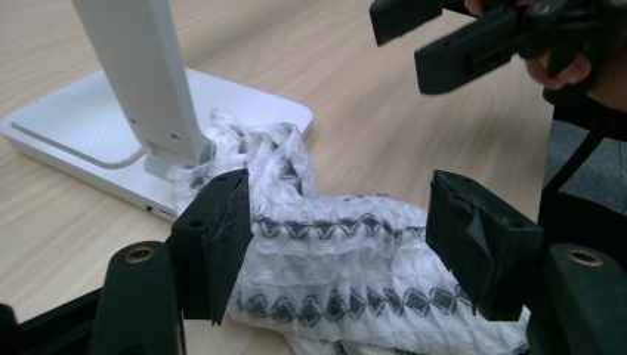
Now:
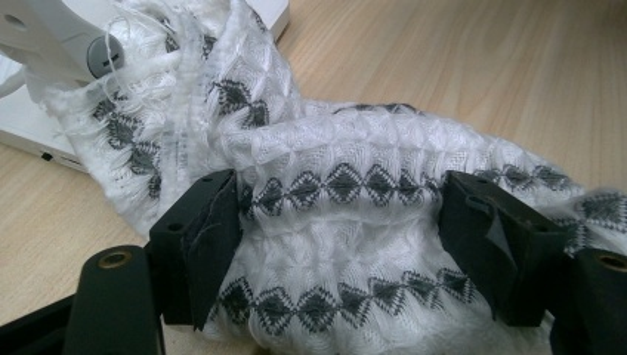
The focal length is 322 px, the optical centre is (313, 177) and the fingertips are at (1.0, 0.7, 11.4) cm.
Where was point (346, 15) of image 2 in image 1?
[350, 127]
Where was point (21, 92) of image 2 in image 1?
[138, 165]
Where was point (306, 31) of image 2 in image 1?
[322, 136]
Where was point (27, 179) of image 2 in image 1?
[129, 221]
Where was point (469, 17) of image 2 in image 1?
[434, 137]
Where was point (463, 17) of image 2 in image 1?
[430, 136]
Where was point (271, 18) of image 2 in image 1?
[302, 128]
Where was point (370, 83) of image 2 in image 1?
[364, 178]
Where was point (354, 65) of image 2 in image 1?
[354, 164]
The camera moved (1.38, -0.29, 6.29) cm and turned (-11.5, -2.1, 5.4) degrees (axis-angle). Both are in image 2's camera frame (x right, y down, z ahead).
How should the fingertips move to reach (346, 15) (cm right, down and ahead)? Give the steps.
In image 1: (350, 127)
Lens distortion: small
Corrected for the turn = (350, 127) rotated by (11.5, 2.1, -5.4) degrees = (356, 53)
Parallax in y = 53 - 15 = 38 px
Pixels from centre = 53 - 177 = -124 px
Depth = (focal length * move down - pixels from centre * move ahead) / parallax = (322 * (-0.29) - (-124) * 6.29) / 38 = (-93.38 - (-779.96)) / 38 = 686.58 / 38 = 18.1 cm
Right of the camera = (x - centre x) * depth / focal length = (346 - 313) * 18.1 / 322 = 1.9 cm
Down from the camera = (y - centre y) * depth / focal length = (15 - 177) * 18.1 / 322 = -9.1 cm
Offset = (right, down, depth) - fingertips = (1.9, -9.1, 18.1) - (1.0, 0.7, 11.4) = (0.9, -9.8, 6.7) cm
Is that point where the fingertips would close? no
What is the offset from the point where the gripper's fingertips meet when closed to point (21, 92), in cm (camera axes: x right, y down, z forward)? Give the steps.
In image 1: (138, 165)
Lens distortion: small
Corrected for the turn = (138, 165) rotated by (11.5, 2.1, -5.4) degrees = (146, 116)
Parallax in x = 146 - 21 = 125 px
Pixels from centre = 146 - 313 = -167 px
Depth = (focal length * move right - pixels from centre * move ahead) / parallax = (322 * 1.38 - (-167) * 6.29) / 125 = (444.36 - (-1050.43)) / 125 = 1494.79 / 125 = 12.0 cm
Right of the camera = (x - centre x) * depth / focal length = (21 - 313) * 12.0 / 322 = -10.9 cm
Down from the camera = (y - centre y) * depth / focal length = (92 - 177) * 12.0 / 322 = -3.2 cm
Offset = (right, down, depth) - fingertips = (-10.9, -3.2, 12.0) - (1.0, 0.7, 11.4) = (-11.9, -3.9, 0.6) cm
Is that point where the fingertips would close? no
